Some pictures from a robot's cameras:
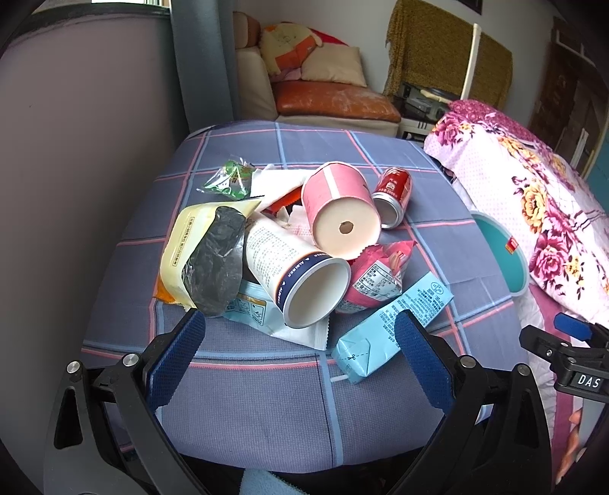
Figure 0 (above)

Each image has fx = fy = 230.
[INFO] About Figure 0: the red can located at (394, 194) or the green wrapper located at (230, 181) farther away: the green wrapper
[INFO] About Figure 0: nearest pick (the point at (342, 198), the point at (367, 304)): the point at (342, 198)
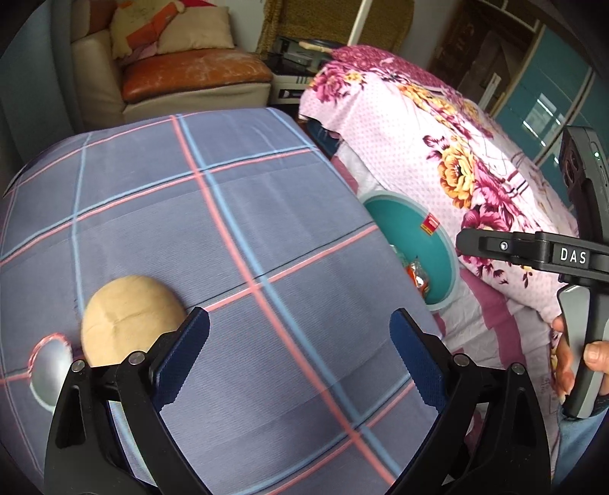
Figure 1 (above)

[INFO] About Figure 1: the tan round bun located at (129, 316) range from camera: 12.8 cm
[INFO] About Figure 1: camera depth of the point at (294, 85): 113.3 cm
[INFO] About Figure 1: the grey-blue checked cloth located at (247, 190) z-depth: 25.5 cm
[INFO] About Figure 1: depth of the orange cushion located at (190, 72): 64.7 cm
